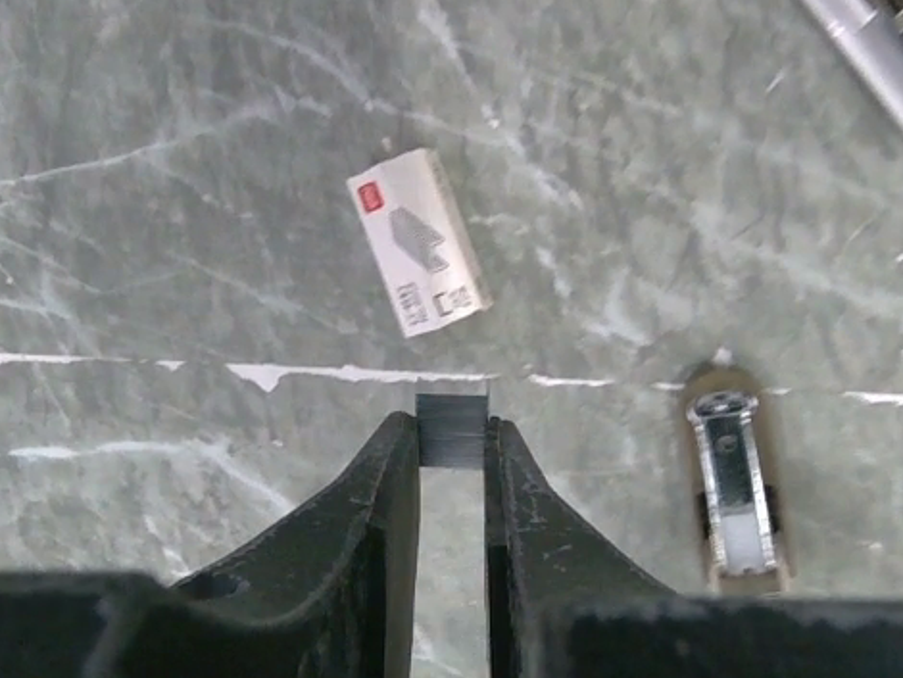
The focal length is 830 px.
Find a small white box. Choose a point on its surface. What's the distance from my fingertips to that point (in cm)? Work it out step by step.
Where the fingertips would meet: pixel (455, 433), depth ~ 14.9 cm
Small white box: pixel (398, 194), depth ~ 25.6 cm
Ahead = object depth - fingertip depth = 25.6 - 14.9 = 10.7 cm
Right of the fingertips ~ -2.2 cm
Down from the fingertips ~ -6.1 cm
Total distance = sqrt(ahead**2 + right**2 + down**2) = sqrt(10.7**2 + (-2.2)**2 + (-6.1)**2) = 12.5 cm
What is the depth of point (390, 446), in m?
0.123
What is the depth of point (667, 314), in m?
0.265
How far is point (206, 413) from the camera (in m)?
0.314
